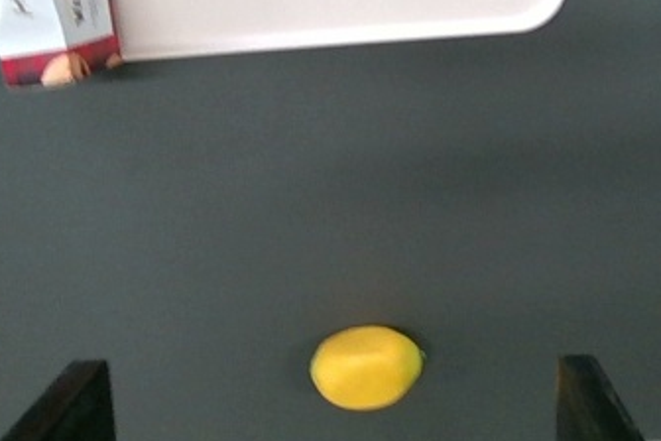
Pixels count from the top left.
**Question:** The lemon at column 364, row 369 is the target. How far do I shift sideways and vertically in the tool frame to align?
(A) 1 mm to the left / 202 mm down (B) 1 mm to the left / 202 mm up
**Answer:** (A)

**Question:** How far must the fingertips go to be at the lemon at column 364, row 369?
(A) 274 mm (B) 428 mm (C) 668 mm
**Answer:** (B)

